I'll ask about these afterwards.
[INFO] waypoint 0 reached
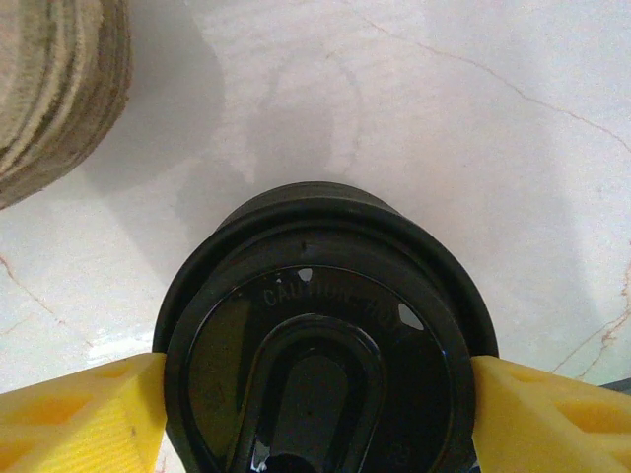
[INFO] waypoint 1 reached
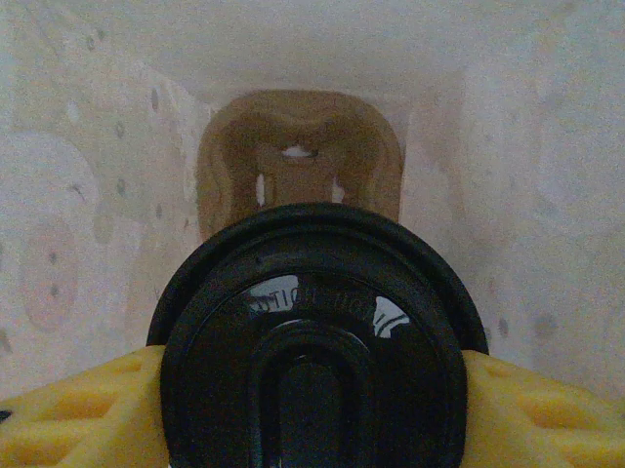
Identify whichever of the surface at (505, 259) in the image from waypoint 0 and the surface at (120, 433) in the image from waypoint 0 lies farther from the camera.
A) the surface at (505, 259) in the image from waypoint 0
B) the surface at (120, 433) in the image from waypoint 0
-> A)
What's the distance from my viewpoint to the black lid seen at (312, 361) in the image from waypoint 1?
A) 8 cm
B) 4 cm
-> A)
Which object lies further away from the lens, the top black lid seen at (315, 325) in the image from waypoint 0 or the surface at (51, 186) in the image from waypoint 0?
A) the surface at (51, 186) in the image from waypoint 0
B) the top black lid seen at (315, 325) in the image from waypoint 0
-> A)
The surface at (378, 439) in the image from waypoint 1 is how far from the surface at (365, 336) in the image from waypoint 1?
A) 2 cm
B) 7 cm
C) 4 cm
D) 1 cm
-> A)
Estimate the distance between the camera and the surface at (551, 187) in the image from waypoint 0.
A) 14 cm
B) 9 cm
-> A)
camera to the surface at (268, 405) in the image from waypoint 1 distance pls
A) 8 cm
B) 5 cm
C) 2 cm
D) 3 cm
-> A)
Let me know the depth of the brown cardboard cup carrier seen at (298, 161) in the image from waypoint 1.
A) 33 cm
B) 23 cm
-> B)
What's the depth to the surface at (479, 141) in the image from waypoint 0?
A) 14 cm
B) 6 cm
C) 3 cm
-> A)
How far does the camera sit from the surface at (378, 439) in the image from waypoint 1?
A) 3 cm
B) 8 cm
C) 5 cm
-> B)
